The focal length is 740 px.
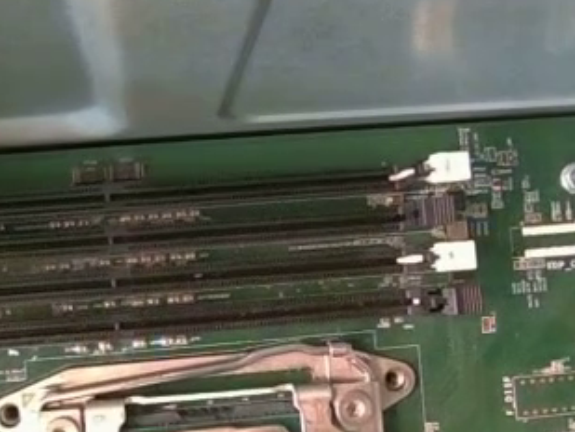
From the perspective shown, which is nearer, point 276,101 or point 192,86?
point 192,86

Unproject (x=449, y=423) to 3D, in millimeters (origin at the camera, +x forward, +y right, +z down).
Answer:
(186, 40, 52)

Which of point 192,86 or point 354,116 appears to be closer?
point 192,86

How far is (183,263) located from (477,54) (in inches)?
3.14

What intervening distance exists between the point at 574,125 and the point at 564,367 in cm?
6.2

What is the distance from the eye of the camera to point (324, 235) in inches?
7.17

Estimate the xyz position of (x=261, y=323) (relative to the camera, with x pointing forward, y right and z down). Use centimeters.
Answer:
(17.7, -0.7, 2.6)

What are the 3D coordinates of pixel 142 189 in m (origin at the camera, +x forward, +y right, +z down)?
(0.177, -0.035, -0.006)

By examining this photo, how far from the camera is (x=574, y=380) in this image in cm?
19.3

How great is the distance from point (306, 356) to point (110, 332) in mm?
47

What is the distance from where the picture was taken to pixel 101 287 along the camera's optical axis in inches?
6.77

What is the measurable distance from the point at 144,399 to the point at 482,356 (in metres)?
0.085

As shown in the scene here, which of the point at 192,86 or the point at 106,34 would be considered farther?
the point at 192,86

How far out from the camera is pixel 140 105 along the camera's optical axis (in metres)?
0.154

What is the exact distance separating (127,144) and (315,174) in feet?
0.154

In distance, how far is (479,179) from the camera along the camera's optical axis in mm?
194

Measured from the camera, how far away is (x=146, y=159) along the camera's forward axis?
179 millimetres

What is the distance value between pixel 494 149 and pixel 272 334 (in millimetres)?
74

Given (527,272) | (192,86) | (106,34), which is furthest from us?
(527,272)

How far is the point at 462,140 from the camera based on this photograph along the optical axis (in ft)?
0.637

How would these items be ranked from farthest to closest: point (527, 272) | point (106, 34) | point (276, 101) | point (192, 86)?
point (527, 272)
point (276, 101)
point (192, 86)
point (106, 34)

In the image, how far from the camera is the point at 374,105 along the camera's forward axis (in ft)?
0.582

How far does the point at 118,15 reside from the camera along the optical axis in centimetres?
10.5
